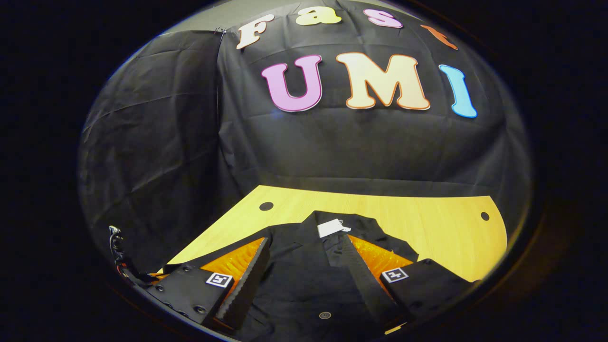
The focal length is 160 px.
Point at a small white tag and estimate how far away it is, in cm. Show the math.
Location: (330, 227)
Edge pixels: (318, 231), (340, 224)
Span in the image = √((340 - 318)² + (231 - 224)²) = 23 px
True span ≈ 6.3 cm
Distance from the camera = focal length · true span / span in the image = 160 · 6.3 / 23 = 43.8 cm
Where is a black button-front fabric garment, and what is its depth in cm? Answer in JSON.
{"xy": [307, 289], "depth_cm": 24.4}
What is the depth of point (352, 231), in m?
0.38
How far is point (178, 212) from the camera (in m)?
0.56
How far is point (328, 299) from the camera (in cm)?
21.4
